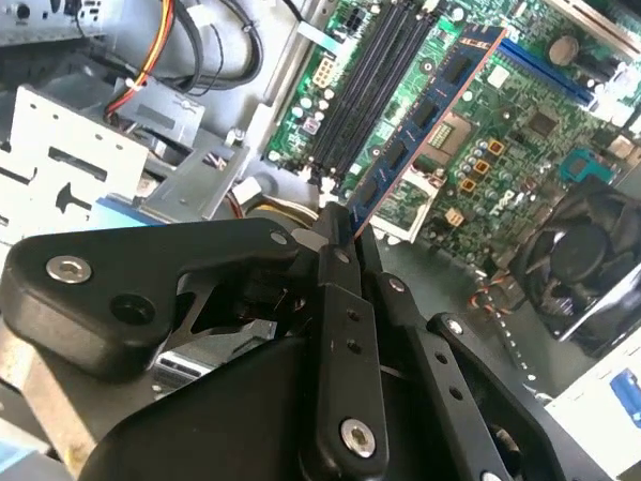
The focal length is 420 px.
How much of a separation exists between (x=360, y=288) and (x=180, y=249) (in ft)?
0.150

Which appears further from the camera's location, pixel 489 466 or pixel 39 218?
pixel 39 218

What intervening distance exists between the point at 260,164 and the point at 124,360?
31.4 centimetres

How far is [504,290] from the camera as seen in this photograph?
35.5 cm

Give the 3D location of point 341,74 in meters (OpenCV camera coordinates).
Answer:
(0.016, -0.124, 0.317)

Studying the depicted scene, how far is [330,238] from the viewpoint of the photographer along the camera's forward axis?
135 millimetres

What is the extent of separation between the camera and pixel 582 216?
0.953 feet

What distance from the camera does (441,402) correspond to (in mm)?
76

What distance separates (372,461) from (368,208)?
0.310 feet

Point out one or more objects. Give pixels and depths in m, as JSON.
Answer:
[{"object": "ram", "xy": [426, 116], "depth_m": 0.135}]

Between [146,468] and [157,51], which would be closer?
[146,468]

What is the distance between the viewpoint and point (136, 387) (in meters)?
0.069

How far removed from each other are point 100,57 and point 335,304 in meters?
0.289

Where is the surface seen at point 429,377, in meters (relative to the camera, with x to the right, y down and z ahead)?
(0.021, 0.027, 0.082)

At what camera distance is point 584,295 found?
261 mm

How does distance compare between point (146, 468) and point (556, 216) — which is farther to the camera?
point (556, 216)

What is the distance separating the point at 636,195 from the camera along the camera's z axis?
0.293m

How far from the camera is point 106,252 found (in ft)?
0.254
